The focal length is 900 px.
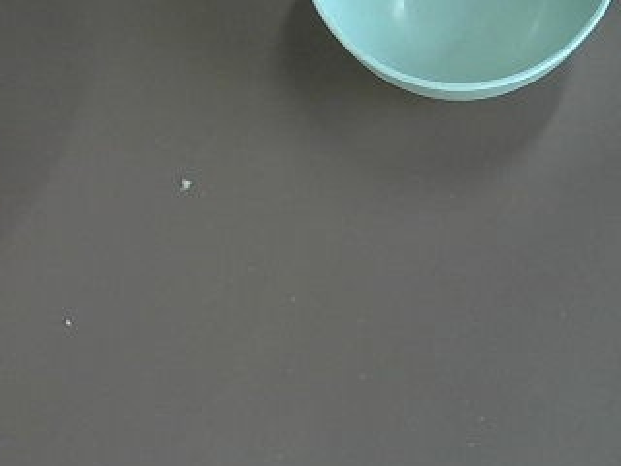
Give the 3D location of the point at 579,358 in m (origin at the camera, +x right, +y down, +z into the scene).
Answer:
(0.117, 0.055, 0.380)

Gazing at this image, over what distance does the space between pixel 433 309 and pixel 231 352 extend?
0.303 feet

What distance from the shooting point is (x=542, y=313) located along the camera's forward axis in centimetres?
38.8

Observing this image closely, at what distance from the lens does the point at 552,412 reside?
1.238 ft

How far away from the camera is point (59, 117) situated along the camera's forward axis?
0.450 meters

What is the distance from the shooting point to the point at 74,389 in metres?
0.417

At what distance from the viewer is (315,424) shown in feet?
1.294

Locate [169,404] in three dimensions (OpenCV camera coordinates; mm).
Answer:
(-62, 76, 408)

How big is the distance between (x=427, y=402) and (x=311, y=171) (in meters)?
0.119

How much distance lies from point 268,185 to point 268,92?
0.046 metres

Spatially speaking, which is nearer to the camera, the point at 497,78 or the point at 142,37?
the point at 497,78

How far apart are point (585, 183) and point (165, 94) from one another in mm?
202

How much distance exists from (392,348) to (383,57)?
129 millimetres

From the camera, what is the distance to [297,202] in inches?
16.51

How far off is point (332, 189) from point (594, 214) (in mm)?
121

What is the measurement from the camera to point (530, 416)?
378 mm

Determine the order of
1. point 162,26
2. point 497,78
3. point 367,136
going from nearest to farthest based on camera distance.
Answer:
1. point 497,78
2. point 367,136
3. point 162,26

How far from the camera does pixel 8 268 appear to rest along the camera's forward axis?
43.6 cm

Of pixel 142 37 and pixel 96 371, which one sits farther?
pixel 142 37

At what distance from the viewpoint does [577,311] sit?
0.385 metres

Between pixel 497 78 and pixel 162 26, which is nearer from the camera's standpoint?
pixel 497 78

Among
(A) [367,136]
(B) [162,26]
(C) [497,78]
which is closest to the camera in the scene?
(C) [497,78]

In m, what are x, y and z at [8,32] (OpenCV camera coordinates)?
(-0.145, -0.097, 0.465)
